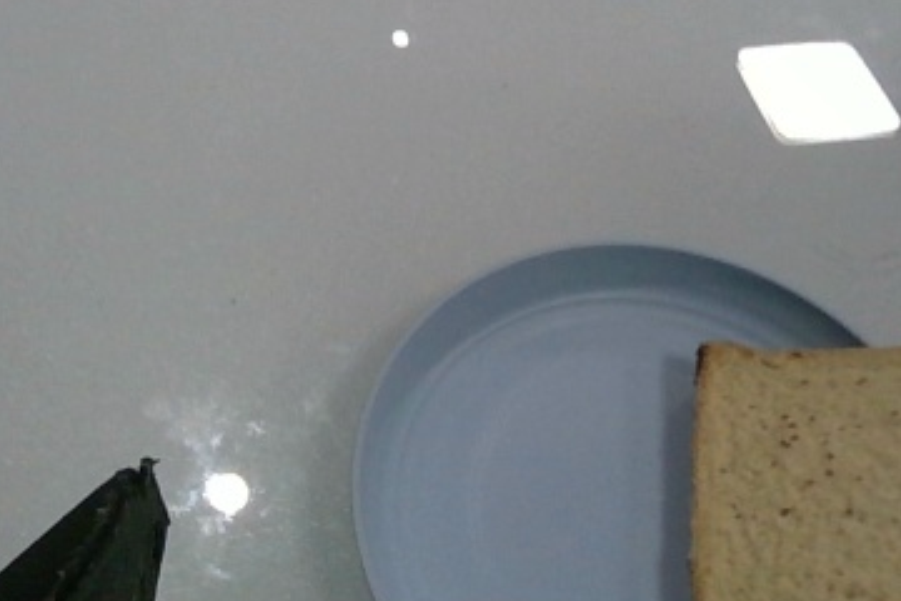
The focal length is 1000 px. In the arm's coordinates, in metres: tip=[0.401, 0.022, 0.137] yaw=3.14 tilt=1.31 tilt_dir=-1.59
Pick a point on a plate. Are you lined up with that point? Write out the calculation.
Plate: pixel (514, 504)
Going straight down, the gripper lands: below the picture
Offset right in the picture: about 0.031 m
Offset up in the picture: about 0.118 m
Picture right, in the arm's axes = (cos(yaw), sin(yaw)) = (cos(3.14), sin(3.14)) = (-1.000, 0.002)
Picture up, in the arm's axes = (-sin(yaw), cos(yaw)) = (-0.002, -1.000)
Move = offset right * picture right + offset up * picture up = 0.031 * (-1.000, 0.002) + 0.118 * (-0.002, -1.000) = (-0.031, -0.118) m
Target = tip + move = (0.401, 0.022) + (-0.031, -0.118) = (0.370, -0.096) m
Length of the move = sqrt((-0.031)^2 + (-0.118)^2) = 0.122 m
Lined up (within 0.02 m)? 0.122 >= 0.02, so no
